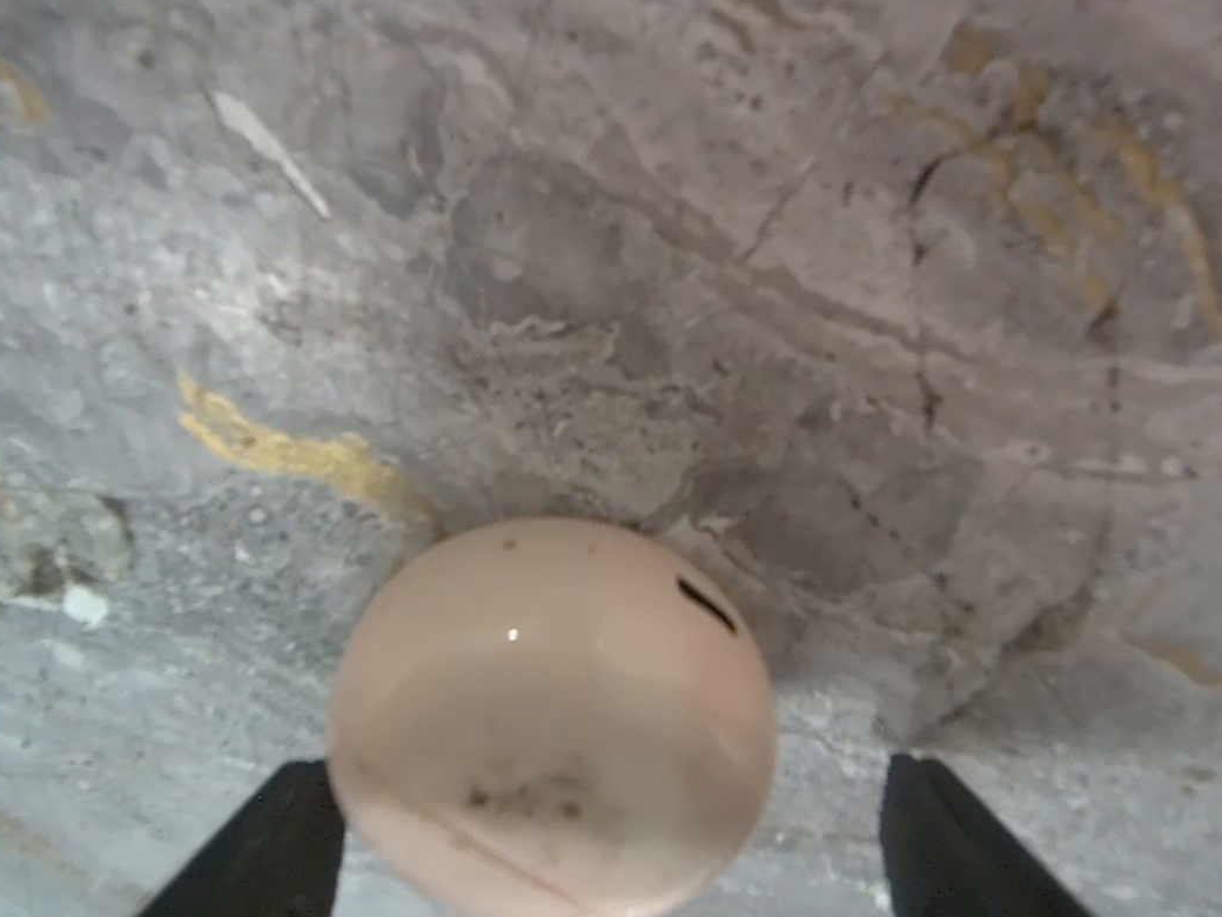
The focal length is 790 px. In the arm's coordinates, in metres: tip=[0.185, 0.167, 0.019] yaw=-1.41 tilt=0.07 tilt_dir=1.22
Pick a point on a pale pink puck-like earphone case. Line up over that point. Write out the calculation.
Pale pink puck-like earphone case: pixel (554, 718)
Where the gripper would land: (623, 801)
Gap right in the image ≈ -0.006 m
Gap up in the image ≈ 0.023 m
Image right, in the arm's axes = (cos(yaw), sin(yaw)) = (cos(-1.41), sin(-1.41)) = (0.160, -0.987)
Image up, in the arm's axes = (-sin(yaw), cos(yaw)) = (0.987, 0.160)
Move = gap right * image right + gap up * image up = -0.006 * (0.160, -0.987) + 0.023 * (0.987, 0.160) = (0.022, 0.010) m
Target = tip + move = (0.185, 0.167) + (0.022, 0.010) = (0.207, 0.177) m
Distance to move = sqrt(0.022^2 + 0.010^2) = 0.024 m
Lined up before the move (within 0.02 m)? 0.024 >= 0.02, so no
